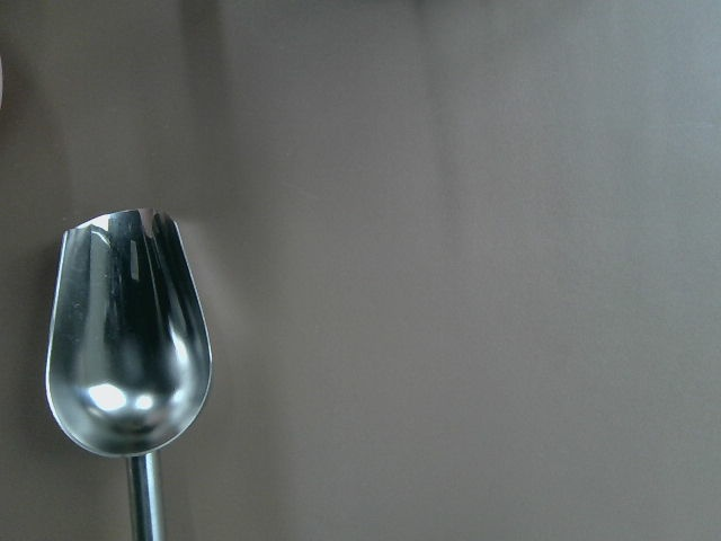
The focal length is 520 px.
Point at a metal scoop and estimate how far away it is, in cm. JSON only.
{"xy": [127, 348], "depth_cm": 31.5}
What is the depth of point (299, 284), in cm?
33.8
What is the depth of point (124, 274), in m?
0.319
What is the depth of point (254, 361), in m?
0.340
